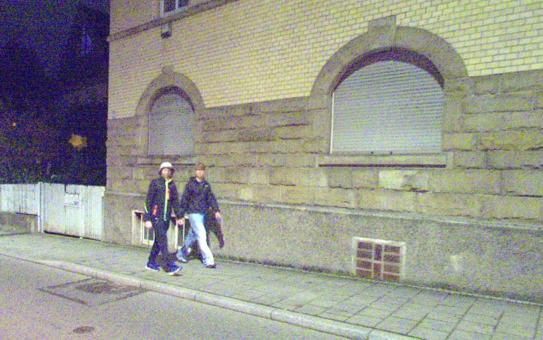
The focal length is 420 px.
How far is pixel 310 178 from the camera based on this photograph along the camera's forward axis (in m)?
6.99

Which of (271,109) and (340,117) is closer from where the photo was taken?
(340,117)

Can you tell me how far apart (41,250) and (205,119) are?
5.13 meters

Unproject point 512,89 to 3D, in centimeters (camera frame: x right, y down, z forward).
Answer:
(287, -94, 552)

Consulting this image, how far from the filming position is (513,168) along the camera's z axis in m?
5.49

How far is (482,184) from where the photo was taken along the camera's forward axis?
221 inches

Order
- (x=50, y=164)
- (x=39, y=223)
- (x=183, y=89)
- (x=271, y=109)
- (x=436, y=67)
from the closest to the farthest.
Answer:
(x=436, y=67) → (x=271, y=109) → (x=183, y=89) → (x=39, y=223) → (x=50, y=164)

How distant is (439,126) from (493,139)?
743mm

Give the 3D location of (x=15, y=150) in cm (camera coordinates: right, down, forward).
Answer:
(-1000, -76, 1541)

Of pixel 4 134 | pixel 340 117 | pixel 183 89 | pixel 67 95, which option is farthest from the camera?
pixel 67 95

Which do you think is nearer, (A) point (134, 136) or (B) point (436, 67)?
(B) point (436, 67)

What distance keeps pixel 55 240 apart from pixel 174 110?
511 cm

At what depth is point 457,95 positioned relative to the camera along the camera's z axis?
230 inches

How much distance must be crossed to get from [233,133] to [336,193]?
92.3 inches

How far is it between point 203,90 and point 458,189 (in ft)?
16.2

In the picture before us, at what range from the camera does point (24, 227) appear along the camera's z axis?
12438mm

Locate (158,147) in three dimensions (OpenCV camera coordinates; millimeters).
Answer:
(-2600, -504, 9471)

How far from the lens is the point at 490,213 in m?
5.63

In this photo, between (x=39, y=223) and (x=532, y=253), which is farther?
(x=39, y=223)

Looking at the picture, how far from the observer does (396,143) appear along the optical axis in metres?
6.47

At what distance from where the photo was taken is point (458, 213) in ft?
18.9

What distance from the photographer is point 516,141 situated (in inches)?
215

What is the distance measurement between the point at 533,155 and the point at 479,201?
0.77 m
